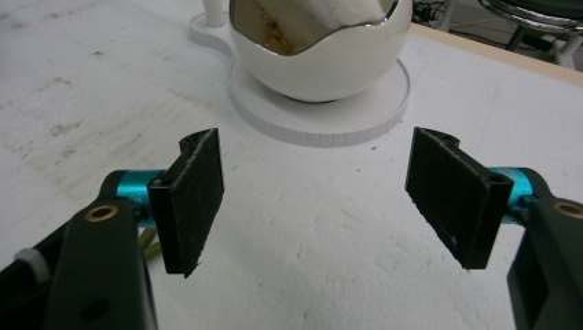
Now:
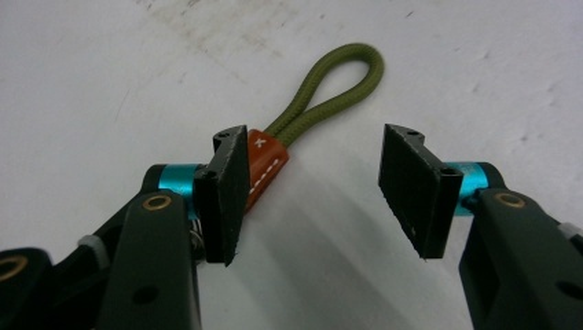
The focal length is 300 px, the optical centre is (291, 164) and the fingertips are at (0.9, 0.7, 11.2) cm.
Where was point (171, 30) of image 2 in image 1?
[43, 177]
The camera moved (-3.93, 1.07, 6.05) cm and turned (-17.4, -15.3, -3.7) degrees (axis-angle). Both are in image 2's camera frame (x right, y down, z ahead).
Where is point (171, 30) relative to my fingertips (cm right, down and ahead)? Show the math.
In image 1: (43, 177)
Lens distortion: small
With the camera's turn undone = (43, 177) rotated by (17.4, 15.3, 3.7) degrees = (152, 77)
Shift in y = 77 - 30 = 47 px
Pixels from centre = 77 - 164 = -87 px
Depth = (focal length × move down - pixels from centre × move ahead) / shift = (300 × 1.07 - (-87) × 6.05) / 47 = (321 - (-526.35)) / 47 = 847.35 / 47 = 18.0 cm
Right of the camera = (x - centre x) × depth / focal length = (171 - 291) × 18.0 / 300 = -7.2 cm
Down from the camera = (y - centre y) × depth / focal length = (30 - 164) × 18.0 / 300 = -8.0 cm
Offset = (right, down, depth) - fingertips = (-7.2, -8.0, 18.0) - (0.9, 0.7, 11.2) = (-8.1, -8.7, 6.8) cm
Between the fingers? no
